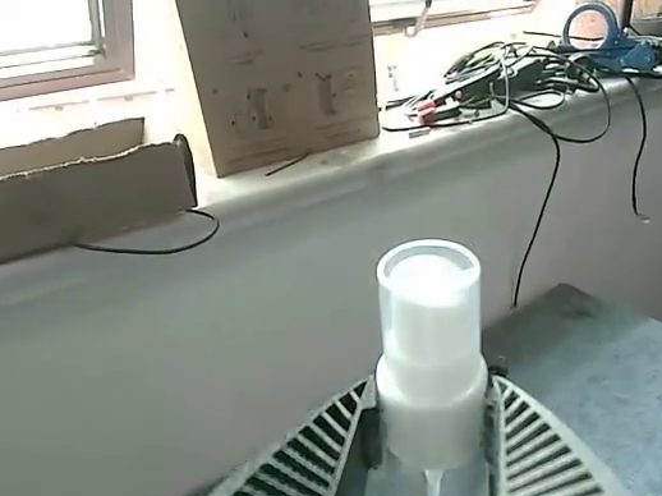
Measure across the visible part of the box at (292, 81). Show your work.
Actual span ≈ 18.6 cm
Edge pixels: (180, 89), (375, 76)
Span in pixels = √((375 − 180)² + (89 − 76)²) = 195 px
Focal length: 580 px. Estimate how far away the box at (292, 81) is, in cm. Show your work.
Depth = focal length × actual span ÷ span in pixels = 580 × 18.6 ÷ 195 = 55.3 cm
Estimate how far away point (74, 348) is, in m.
0.453
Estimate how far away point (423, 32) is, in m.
1.194
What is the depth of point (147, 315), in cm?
48.2
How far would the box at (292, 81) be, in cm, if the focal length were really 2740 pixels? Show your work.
Depth = focal length × actual span ÷ span in pixels = 2740 × 18.6 ÷ 195 = 261.4 cm
